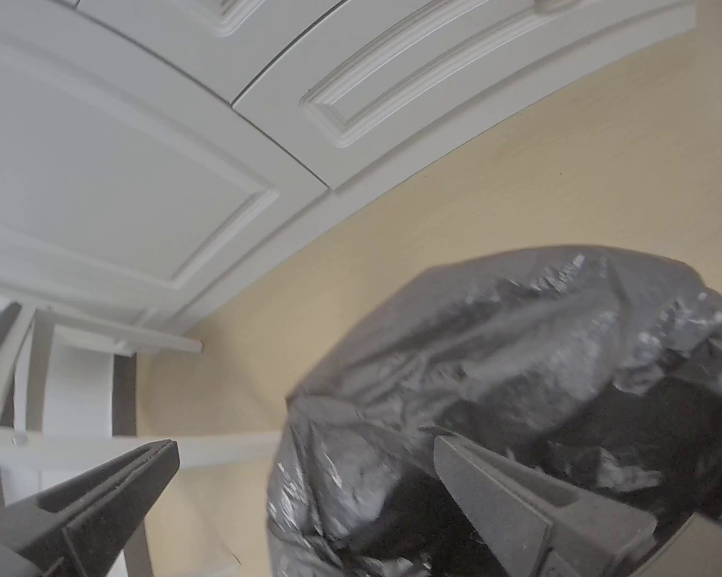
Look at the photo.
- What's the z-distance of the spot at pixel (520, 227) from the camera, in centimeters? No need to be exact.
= 33
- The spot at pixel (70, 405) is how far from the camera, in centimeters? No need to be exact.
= 54
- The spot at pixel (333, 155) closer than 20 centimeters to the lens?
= No.
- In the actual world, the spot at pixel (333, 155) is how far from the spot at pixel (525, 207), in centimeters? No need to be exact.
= 25
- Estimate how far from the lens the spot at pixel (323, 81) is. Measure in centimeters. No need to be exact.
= 25
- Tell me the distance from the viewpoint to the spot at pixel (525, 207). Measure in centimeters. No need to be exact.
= 33
